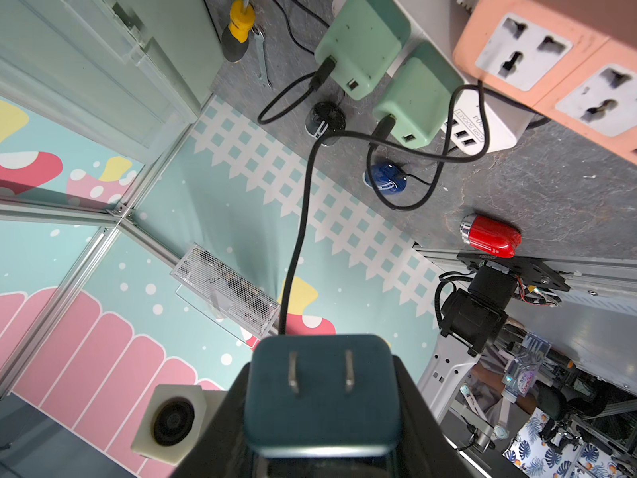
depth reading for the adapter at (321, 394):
7 centimeters
